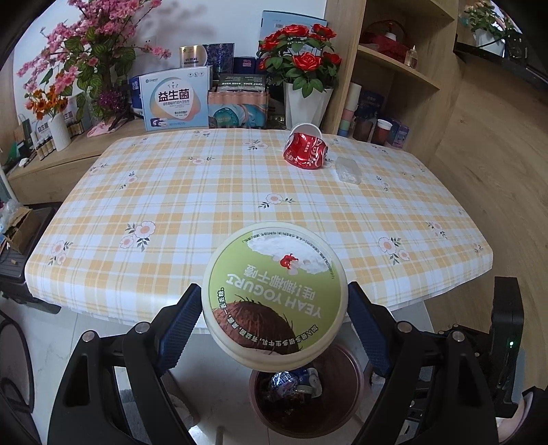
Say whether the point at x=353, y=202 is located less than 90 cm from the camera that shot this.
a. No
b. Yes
b.
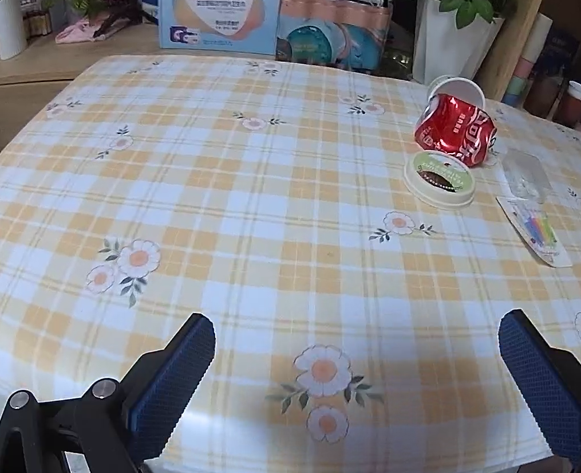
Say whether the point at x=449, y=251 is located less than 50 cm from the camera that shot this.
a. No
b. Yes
b.
